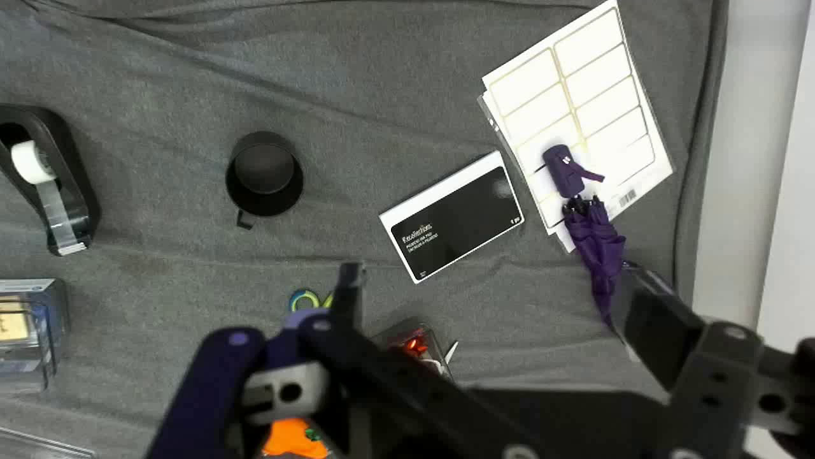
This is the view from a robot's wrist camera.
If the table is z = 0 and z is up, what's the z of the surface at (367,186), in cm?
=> 0.0 centimeters
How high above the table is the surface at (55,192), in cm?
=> 4.2 centimeters
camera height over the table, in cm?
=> 60.5 centimeters
